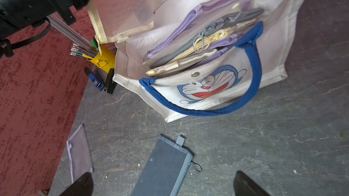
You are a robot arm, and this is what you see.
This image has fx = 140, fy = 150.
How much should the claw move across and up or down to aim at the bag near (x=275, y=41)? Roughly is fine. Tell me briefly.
19cm right and 6cm up.

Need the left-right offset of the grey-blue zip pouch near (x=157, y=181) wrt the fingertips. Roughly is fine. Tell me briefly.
For the grey-blue zip pouch near (x=157, y=181): 1cm left.

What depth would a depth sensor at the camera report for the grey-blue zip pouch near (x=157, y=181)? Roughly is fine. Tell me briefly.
The depth is 40cm.

